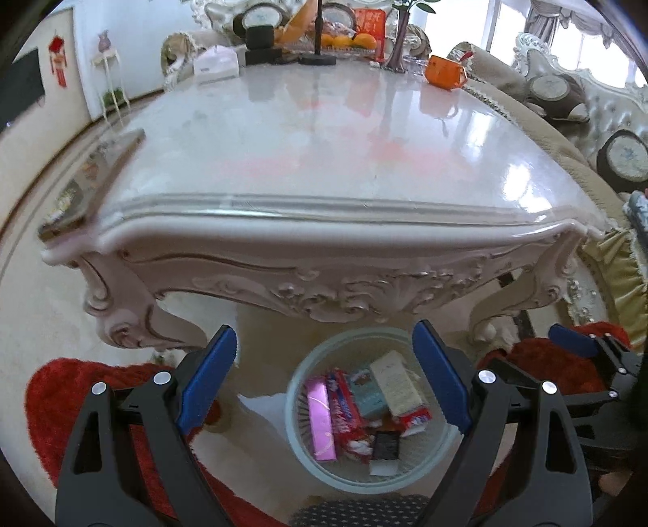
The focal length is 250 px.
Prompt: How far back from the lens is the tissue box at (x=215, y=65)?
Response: Around 0.336 m

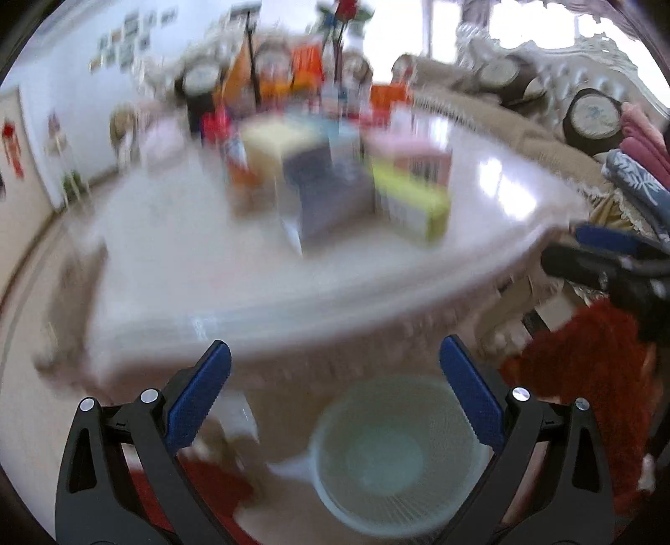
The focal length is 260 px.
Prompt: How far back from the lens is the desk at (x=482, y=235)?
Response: Around 0.186 m

